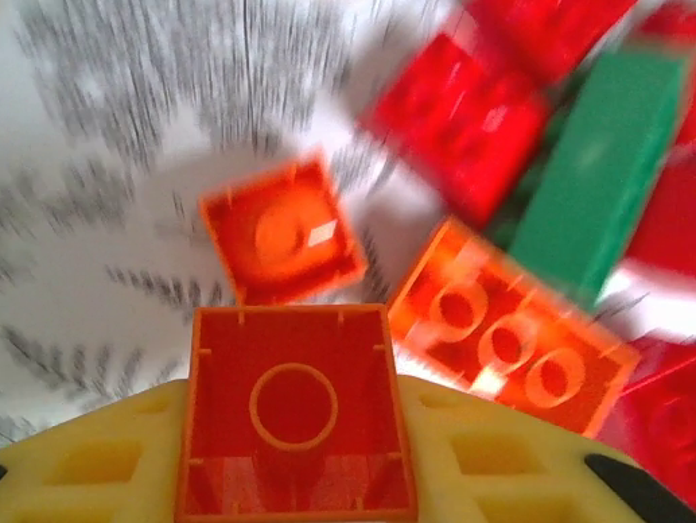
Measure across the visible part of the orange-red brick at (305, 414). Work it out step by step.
True span ≈ 3.0 cm
Endpoints: (188, 417), (398, 413)
Apparent span = sqrt((398 - 188)^2 + (417 - 413)^2) = 210 px
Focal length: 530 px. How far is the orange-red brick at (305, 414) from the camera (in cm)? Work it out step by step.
Distance from the camera = focal length * true span / apparent span = 530 * 3.0 / 210 = 7.6 cm
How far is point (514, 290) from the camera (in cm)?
12.9
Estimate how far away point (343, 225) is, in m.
0.125
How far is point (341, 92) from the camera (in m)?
0.144
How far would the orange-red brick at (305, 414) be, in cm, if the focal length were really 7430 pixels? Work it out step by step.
Distance from the camera = focal length * true span / apparent span = 7430 * 3.0 / 210 = 106.1 cm
